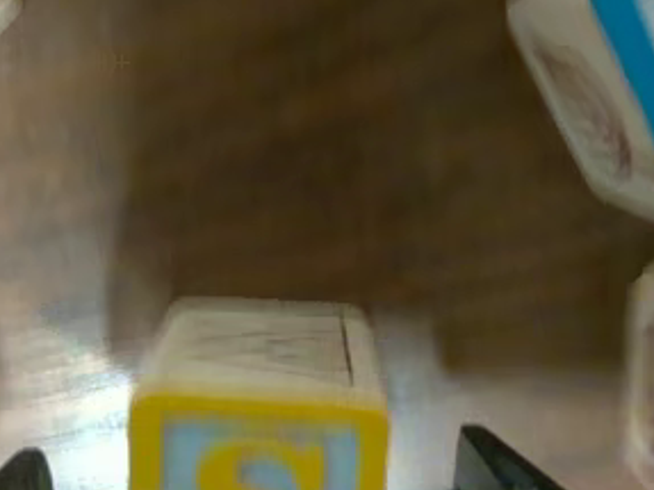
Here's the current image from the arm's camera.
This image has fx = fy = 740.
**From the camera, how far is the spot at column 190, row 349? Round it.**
9 cm

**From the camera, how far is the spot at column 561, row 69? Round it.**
9 cm

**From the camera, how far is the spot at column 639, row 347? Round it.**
11 cm

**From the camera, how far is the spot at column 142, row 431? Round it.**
8 cm

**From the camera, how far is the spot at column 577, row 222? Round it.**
11 cm

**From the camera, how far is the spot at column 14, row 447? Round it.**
12 cm

